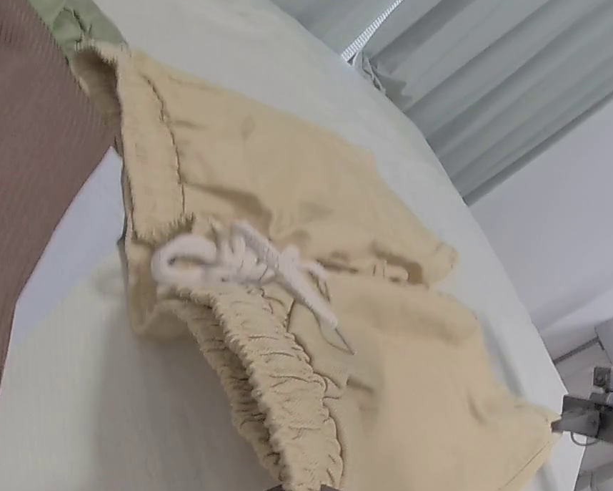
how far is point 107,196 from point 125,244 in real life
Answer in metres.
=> 0.024 m
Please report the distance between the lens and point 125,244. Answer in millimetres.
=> 166 mm
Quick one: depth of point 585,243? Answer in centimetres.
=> 184.0 cm
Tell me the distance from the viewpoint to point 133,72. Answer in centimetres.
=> 19.4 cm
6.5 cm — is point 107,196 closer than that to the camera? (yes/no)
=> no
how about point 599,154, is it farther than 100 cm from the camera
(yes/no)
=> yes
